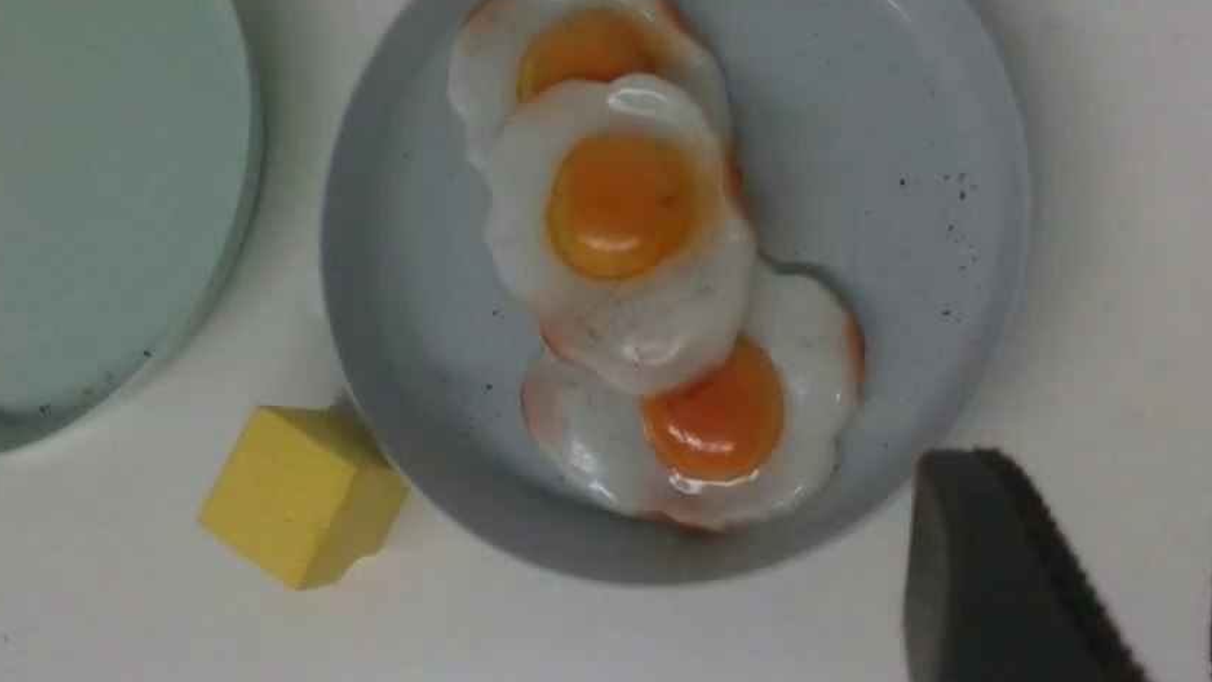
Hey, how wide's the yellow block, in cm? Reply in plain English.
Probably around 4.8 cm.
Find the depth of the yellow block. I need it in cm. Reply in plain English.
33.4 cm or so.
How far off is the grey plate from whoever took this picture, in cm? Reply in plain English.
33.1 cm from the camera.
